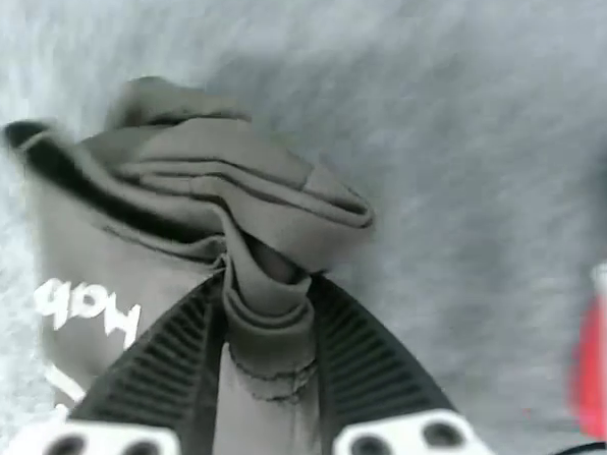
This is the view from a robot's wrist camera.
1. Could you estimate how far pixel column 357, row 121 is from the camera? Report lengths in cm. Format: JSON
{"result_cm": 17.4}
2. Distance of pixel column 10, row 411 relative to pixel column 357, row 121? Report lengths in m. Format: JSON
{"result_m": 0.235}
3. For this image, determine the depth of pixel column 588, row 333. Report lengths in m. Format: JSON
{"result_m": 0.189}
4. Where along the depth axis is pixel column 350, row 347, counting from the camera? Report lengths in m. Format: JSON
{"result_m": 0.100}
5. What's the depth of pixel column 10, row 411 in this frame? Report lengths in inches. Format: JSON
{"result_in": 9.7}
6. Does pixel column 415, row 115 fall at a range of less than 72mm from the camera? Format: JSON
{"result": false}
